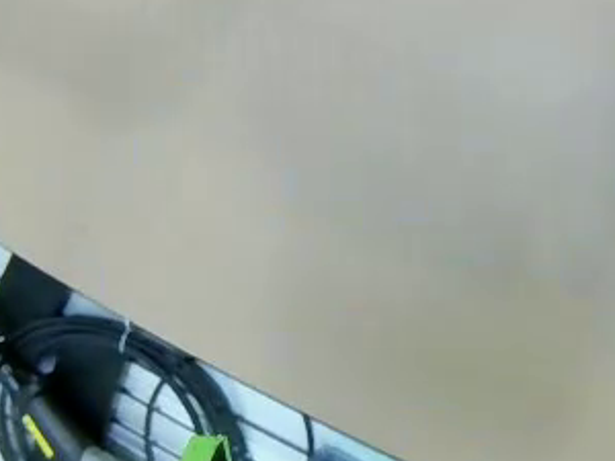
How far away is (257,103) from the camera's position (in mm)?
384

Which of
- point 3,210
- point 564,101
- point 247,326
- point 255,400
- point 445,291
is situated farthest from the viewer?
point 255,400

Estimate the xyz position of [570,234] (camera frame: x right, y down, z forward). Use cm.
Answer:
(12.9, 0.2, 35.2)

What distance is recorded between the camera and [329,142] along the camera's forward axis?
1.236 ft

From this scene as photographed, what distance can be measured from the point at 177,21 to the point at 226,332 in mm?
170

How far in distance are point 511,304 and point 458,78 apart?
0.382 ft

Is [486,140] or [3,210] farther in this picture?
[3,210]

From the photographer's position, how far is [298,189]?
1.260 feet

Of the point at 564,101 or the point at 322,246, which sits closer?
the point at 564,101

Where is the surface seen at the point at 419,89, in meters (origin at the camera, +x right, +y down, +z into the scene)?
(0.054, -0.070, 0.361)

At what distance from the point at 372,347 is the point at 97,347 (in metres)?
0.282

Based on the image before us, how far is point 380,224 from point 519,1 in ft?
0.433

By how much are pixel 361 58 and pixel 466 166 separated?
76mm

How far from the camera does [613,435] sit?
35.9 cm

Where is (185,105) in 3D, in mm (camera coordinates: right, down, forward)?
(-66, -66, 394)

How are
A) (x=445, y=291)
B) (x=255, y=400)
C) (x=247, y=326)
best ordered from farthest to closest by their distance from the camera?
(x=255, y=400)
(x=247, y=326)
(x=445, y=291)

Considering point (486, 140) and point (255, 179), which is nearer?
point (486, 140)

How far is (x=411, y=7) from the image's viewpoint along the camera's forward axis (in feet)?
1.171

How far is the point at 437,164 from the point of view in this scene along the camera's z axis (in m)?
0.364

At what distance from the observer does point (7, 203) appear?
43.2 cm

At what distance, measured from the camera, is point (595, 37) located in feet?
1.102

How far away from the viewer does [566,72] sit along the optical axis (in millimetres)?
342

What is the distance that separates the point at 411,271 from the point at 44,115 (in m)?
0.230
